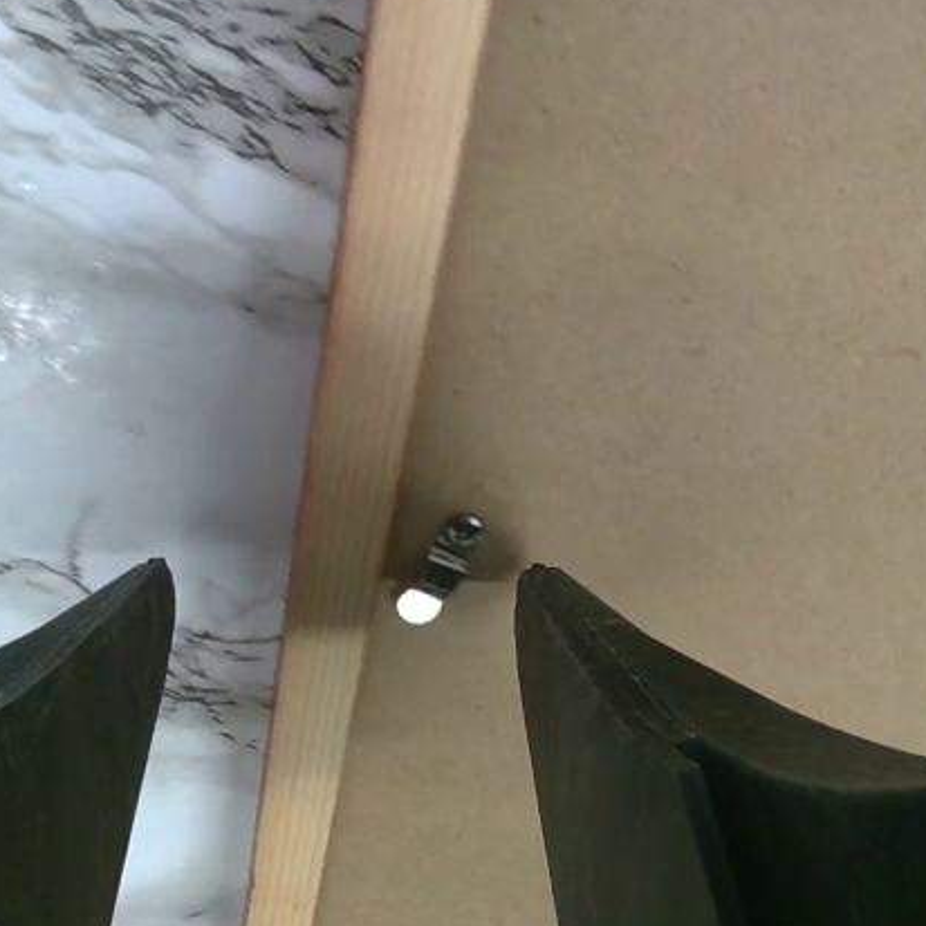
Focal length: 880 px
Q: Left/right offset of the small metal turn clip with respect to the end effector, in inches?
A: right 0.7 inches
Q: the depth at the small metal turn clip, in inches?
A: 6.2 inches
